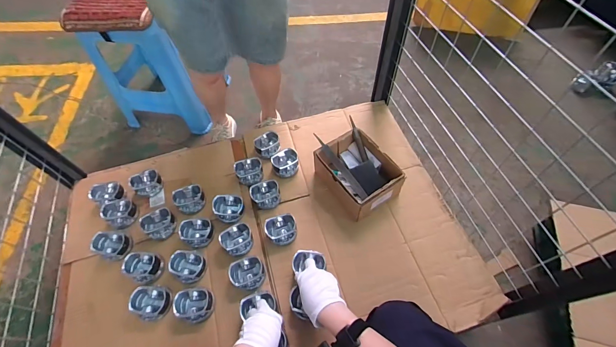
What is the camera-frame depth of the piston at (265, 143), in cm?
90.1
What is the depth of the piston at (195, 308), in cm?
66.4
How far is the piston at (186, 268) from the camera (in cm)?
71.5
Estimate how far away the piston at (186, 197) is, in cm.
81.5
